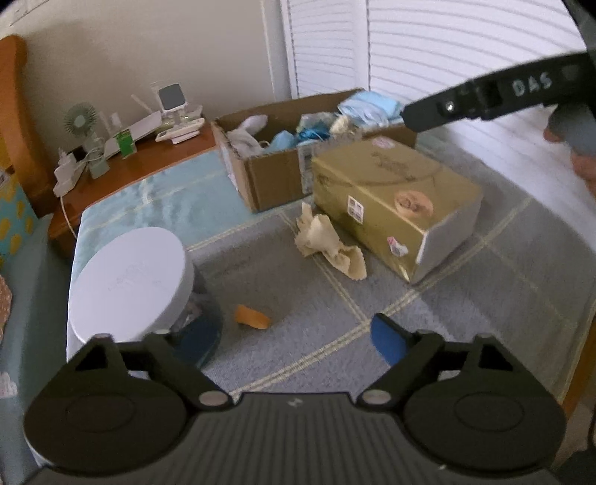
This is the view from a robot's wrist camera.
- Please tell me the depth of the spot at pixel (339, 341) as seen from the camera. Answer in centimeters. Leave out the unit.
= 18.6
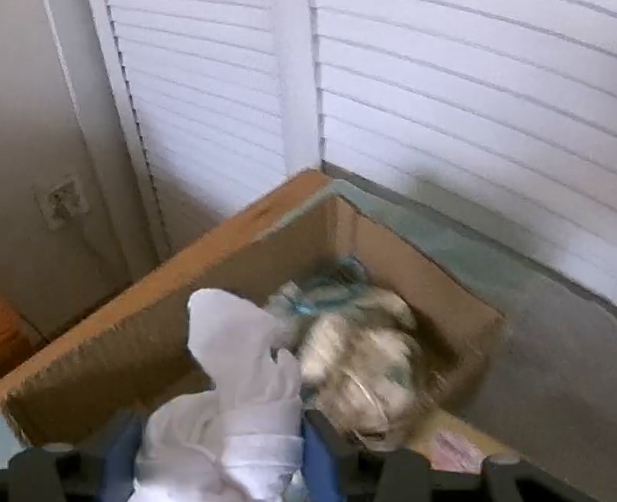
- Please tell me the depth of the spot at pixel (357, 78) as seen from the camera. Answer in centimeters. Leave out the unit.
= 45.4
